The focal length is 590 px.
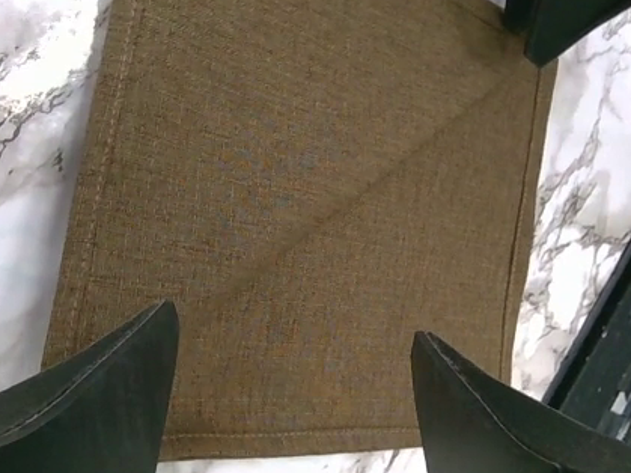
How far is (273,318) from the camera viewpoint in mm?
250

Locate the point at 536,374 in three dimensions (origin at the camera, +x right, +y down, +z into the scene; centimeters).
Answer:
(13.4, 8.4, 35.2)

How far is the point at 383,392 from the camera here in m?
0.282

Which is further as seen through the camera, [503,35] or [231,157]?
[503,35]

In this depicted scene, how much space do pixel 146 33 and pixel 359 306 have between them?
0.477ft

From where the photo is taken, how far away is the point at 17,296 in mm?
203

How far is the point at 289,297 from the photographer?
0.254m

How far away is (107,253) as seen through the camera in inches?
8.19

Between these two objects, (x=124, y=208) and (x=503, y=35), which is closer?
(x=124, y=208)

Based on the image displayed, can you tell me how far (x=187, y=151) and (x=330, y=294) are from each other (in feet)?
0.295

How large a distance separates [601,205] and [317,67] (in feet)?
0.755

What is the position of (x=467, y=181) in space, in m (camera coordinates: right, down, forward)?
(0.080, -0.028, 0.311)

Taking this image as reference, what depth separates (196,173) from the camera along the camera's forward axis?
0.229 meters

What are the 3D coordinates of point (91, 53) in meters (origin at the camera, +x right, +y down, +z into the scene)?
(-0.081, -0.066, 0.216)

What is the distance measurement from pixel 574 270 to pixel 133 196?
0.918 ft

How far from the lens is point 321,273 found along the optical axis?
0.863 ft

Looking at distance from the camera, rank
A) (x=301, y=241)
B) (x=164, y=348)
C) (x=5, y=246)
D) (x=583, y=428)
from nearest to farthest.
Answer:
(x=583, y=428) < (x=164, y=348) < (x=5, y=246) < (x=301, y=241)

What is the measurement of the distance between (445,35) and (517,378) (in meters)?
0.197

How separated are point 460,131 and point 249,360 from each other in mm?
160

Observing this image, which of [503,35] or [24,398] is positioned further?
[503,35]

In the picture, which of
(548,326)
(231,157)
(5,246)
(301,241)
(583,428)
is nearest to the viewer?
(583,428)

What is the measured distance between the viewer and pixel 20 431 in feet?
0.268

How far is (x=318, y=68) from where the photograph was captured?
0.259 meters
